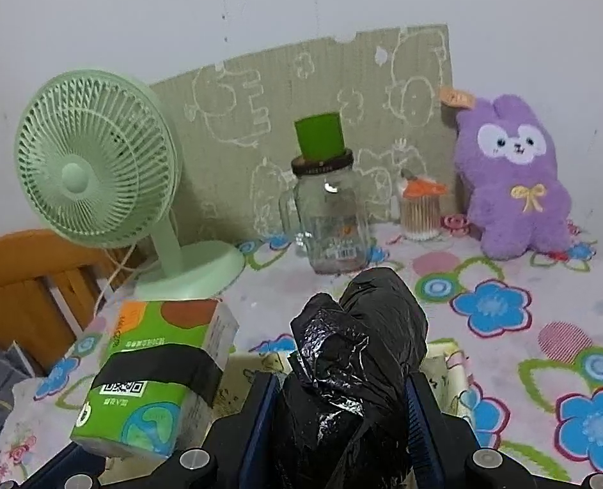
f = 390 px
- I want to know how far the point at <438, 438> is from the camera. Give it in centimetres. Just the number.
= 7.7
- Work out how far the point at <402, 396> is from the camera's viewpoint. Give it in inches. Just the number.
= 3.8
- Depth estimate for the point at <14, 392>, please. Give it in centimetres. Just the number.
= 57.6
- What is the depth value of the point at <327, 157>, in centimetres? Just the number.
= 42.8
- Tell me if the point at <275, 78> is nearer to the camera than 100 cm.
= yes
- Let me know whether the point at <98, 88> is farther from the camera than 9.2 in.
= yes
